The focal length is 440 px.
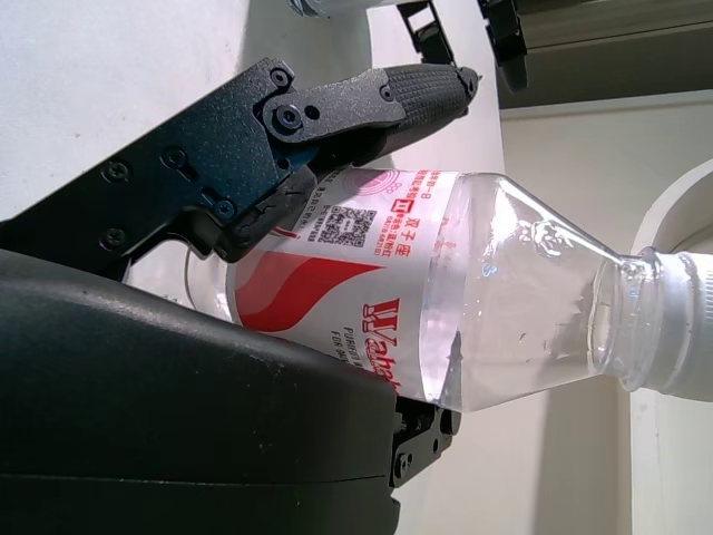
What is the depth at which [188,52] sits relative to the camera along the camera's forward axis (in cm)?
20.9

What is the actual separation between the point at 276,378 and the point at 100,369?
2.4 cm

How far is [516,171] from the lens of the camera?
97.3 centimetres

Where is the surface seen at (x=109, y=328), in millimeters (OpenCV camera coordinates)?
(-30, 7, 51)

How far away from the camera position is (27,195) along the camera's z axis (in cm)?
15.5

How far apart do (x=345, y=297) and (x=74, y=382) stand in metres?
0.050

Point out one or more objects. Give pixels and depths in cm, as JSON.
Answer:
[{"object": "bottle", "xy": [446, 302], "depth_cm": 8.4}]

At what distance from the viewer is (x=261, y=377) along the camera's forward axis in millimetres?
63

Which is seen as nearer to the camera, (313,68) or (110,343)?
(110,343)

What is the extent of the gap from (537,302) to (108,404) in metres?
0.073

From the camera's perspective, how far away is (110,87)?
0.178 m

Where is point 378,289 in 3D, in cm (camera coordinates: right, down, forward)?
(0.2, 0.4, 8.6)

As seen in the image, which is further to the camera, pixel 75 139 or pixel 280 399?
pixel 75 139

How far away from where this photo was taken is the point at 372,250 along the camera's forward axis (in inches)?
3.44

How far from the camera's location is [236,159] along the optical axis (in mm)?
79

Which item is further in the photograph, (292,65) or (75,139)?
(292,65)

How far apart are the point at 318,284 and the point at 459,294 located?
2.9 cm

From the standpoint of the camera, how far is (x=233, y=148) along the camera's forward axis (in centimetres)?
7.9
